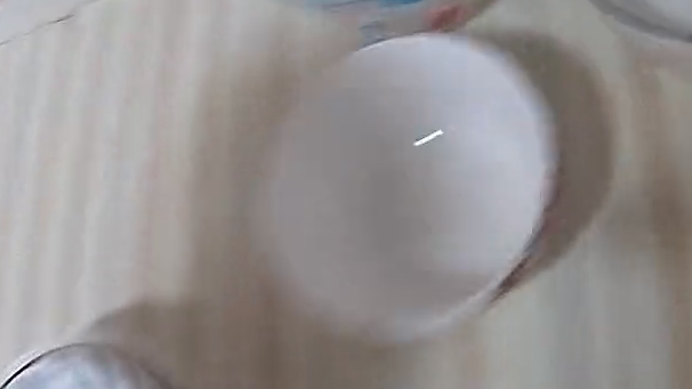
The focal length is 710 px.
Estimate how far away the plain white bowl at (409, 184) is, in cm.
29.7
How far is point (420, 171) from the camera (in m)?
0.313
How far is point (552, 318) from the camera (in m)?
0.273
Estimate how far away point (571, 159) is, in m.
0.287
